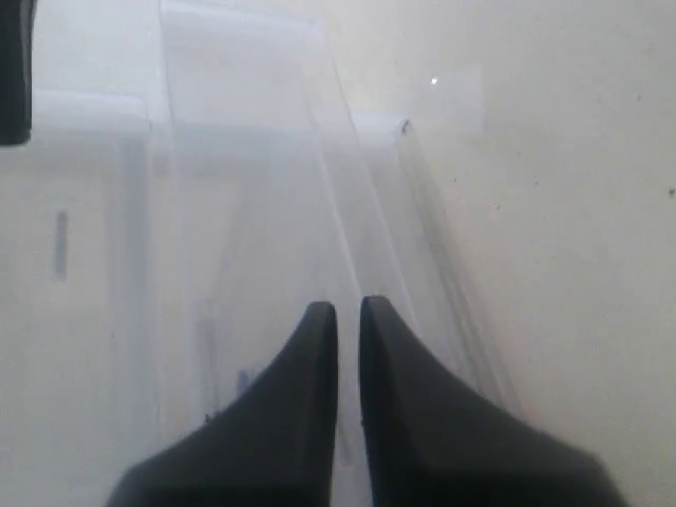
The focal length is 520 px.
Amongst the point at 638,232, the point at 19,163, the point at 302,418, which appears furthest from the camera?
the point at 19,163

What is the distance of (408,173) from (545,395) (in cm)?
14.1

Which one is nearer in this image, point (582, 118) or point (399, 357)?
point (399, 357)

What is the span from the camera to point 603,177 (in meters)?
0.19

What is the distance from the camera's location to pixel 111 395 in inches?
8.62

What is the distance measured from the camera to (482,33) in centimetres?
24.6

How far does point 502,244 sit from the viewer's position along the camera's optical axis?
9.17 inches

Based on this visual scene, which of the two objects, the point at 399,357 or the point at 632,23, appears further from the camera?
the point at 632,23

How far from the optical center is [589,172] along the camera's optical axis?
19.2cm

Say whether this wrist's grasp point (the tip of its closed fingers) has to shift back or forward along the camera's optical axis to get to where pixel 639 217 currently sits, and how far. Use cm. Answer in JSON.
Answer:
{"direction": "forward", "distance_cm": 5.5}

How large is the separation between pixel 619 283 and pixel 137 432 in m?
0.19

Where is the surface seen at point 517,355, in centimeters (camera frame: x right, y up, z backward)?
(7.8, -5.4, -22.5)

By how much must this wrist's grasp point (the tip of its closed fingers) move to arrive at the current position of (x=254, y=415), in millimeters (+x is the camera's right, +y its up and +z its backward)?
(-13, 6, 47)

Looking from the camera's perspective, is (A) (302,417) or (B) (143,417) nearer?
(A) (302,417)

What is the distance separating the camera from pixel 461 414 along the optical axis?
0.234ft

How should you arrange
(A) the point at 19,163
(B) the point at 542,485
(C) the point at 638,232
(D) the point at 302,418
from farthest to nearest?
(A) the point at 19,163, (C) the point at 638,232, (D) the point at 302,418, (B) the point at 542,485

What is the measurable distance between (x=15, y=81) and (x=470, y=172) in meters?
0.19

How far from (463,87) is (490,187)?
0.180 ft

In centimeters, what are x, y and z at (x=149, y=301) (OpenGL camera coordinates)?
(-8.8, -3.4, -24.7)

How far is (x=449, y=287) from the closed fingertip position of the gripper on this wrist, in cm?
15.8

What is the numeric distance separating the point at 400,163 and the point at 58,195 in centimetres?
18.3

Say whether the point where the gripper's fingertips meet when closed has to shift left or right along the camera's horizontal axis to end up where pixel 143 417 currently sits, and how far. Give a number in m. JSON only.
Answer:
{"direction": "left", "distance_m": 0.082}

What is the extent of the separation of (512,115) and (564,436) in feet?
0.43

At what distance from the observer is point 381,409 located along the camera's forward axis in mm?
73

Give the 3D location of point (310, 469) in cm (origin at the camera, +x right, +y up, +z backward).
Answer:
(-0.3, -2.7, -5.9)

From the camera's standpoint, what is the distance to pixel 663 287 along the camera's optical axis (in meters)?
0.17

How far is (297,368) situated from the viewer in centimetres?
8.8
